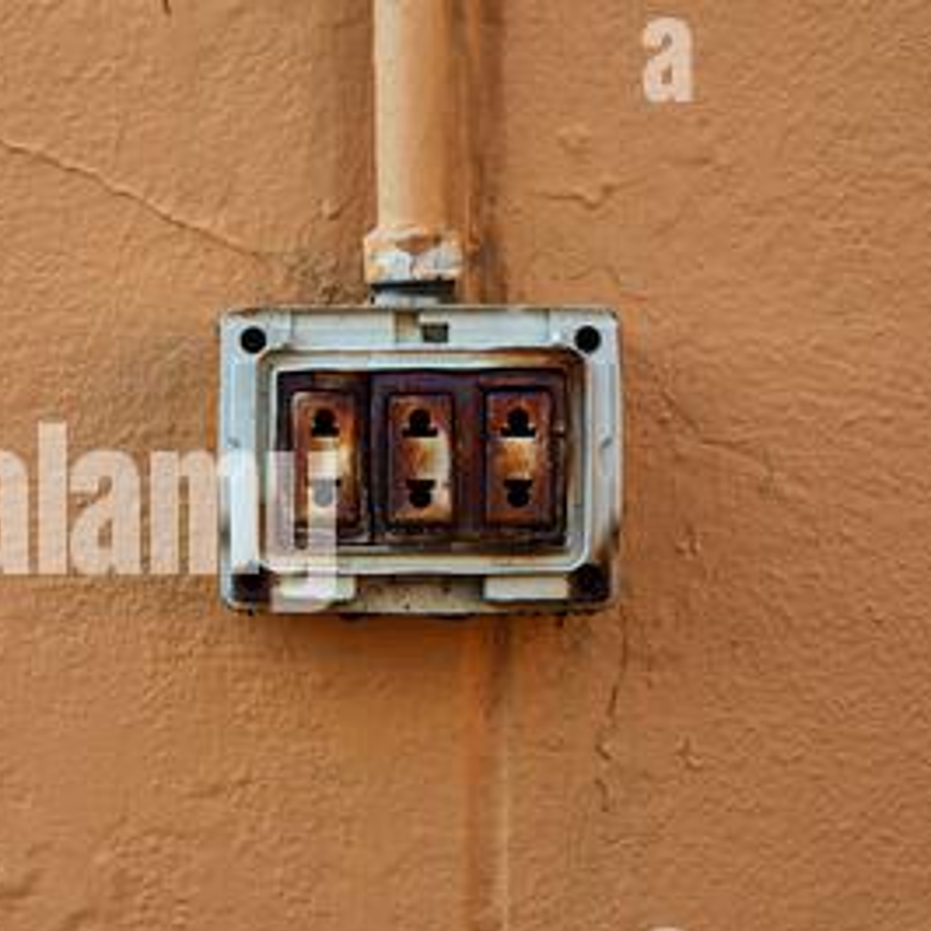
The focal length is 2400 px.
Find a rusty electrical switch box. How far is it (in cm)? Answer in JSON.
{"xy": [421, 460], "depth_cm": 74.9}
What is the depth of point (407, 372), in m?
0.752
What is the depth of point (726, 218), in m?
0.791
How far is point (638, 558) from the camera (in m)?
0.791
